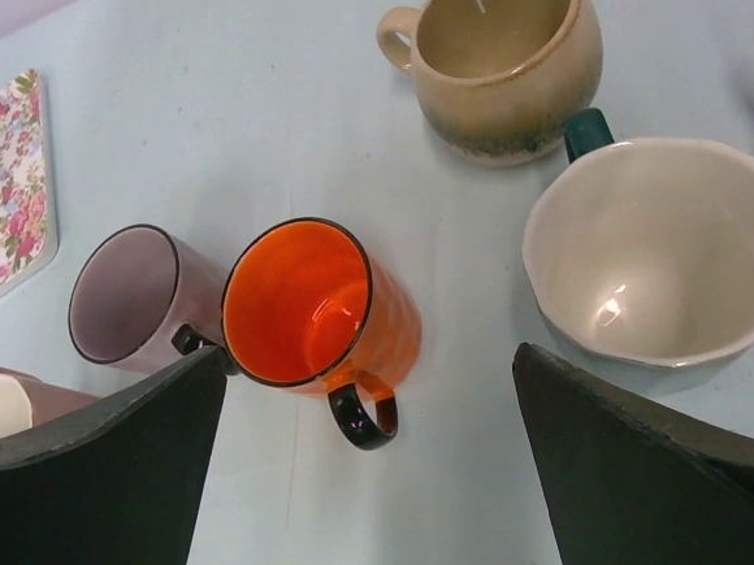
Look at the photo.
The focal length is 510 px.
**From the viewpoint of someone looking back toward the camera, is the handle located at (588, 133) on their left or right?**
left

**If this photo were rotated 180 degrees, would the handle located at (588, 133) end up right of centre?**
no

